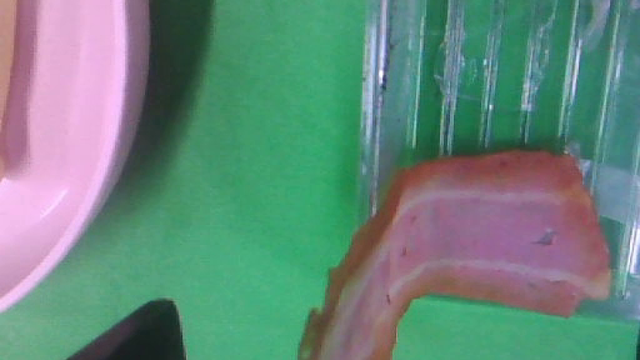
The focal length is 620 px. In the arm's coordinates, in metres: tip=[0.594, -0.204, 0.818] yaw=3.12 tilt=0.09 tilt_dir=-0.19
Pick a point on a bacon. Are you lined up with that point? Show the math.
Bacon: pixel (486, 245)
Where the gripper would land: (413, 222)
Offset right in the picture ~ 0.021 m
Offset up in the picture ~ -0.013 m
Picture right, in the arm's axes = (cos(yaw), sin(yaw)) = (cos(3.12), sin(3.12)) = (-1.000, 0.022)
Picture up, in the arm's axes = (-sin(yaw), cos(yaw)) = (-0.022, -1.000)
Move = offset right * picture right + offset up * picture up = 0.021 * (-1.000, 0.022) + (-0.013) * (-0.022, -1.000) = (-0.021, 0.013) m
New position = tip + move = (0.594, -0.204) + (-0.021, 0.013) = (0.573, -0.191) m
Distance to move = sqrt((-0.021)**2 + 0.013**2) = 0.025 m
Lined up (within 0.02 m)? 0.025 >= 0.02, so no
